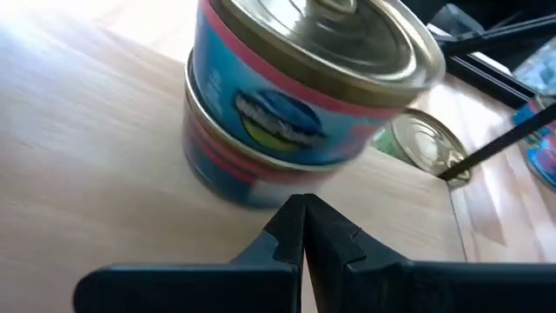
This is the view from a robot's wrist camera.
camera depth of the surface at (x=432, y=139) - 10.2 inches
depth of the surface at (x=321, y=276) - 3.0 inches
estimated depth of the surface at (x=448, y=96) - 15.8 inches
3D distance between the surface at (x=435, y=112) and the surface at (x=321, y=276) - 13.8 inches
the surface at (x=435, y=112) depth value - 14.1 inches
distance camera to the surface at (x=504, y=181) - 12.8 inches
